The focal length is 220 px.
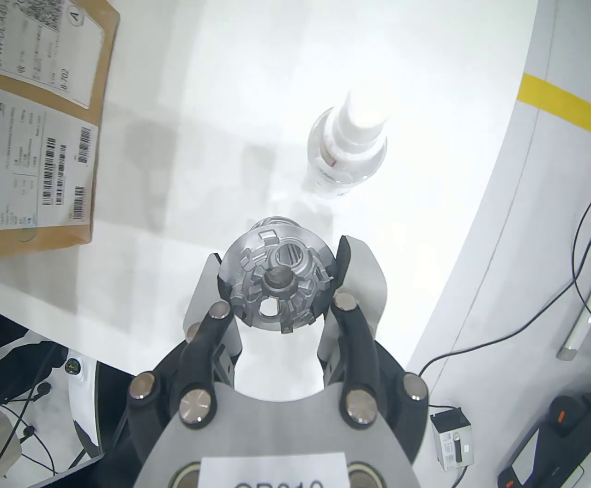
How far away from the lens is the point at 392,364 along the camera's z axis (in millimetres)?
78

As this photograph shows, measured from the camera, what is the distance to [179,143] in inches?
8.32

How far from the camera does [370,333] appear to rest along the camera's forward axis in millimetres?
79

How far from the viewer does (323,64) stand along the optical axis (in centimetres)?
18.4

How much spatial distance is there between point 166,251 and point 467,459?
132.1 centimetres

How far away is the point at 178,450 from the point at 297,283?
0.235ft

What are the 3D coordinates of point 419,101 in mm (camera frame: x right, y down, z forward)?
(115, -131, 182)

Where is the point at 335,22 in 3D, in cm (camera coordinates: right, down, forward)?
(4.1, -19.9, 17.5)

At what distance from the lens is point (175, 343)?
0.26 metres

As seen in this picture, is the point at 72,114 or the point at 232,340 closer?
the point at 232,340

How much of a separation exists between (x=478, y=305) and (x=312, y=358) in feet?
2.76

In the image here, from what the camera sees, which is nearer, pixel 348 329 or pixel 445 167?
pixel 348 329

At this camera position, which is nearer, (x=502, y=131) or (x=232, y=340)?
(x=232, y=340)

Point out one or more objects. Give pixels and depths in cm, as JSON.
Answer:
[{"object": "white spray bottle", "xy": [347, 148], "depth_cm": 8.8}]

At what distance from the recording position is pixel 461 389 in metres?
0.82

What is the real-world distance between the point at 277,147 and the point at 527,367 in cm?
122.3

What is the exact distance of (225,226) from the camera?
22.4cm

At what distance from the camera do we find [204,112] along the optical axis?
0.20 meters
